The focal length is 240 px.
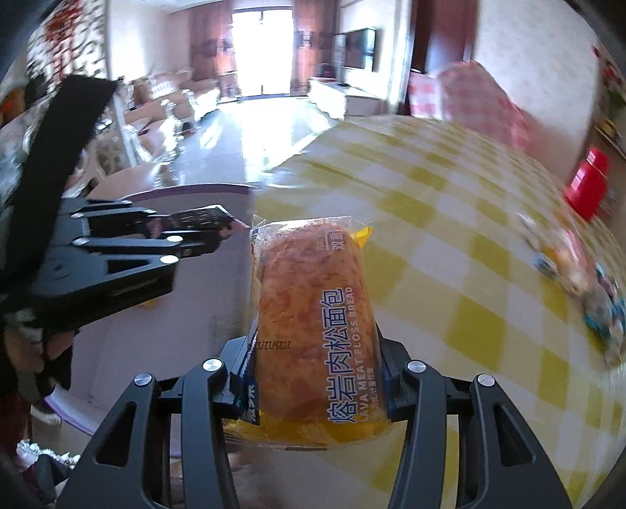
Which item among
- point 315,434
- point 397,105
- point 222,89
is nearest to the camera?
point 315,434

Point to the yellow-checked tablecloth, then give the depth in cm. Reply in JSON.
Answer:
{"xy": [450, 255], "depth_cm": 21.3}

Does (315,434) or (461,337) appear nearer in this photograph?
(315,434)

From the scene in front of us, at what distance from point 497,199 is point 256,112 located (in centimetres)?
405.6

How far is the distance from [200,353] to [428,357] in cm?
16.1

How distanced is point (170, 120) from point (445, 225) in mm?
2729

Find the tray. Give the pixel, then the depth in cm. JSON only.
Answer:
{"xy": [204, 196], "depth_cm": 30.7}

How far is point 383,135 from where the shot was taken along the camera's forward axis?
1.455ft

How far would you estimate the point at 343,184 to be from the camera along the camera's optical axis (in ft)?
0.932

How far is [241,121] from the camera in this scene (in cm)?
302.7

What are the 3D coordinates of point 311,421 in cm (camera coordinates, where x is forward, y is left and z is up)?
(6.7, 0.1, -5.4)

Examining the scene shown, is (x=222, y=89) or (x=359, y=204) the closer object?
(x=359, y=204)

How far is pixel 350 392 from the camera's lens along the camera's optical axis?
0.235 feet

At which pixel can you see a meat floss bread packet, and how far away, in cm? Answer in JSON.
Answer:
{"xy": [313, 313], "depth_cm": 9.1}

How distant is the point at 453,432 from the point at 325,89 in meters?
4.034

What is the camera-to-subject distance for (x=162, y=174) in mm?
1101

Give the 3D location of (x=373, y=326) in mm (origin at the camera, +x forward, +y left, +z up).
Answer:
(91, -23, -27)

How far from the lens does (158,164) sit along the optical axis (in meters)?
1.066

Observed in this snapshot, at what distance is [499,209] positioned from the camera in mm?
292

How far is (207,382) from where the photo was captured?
63 mm
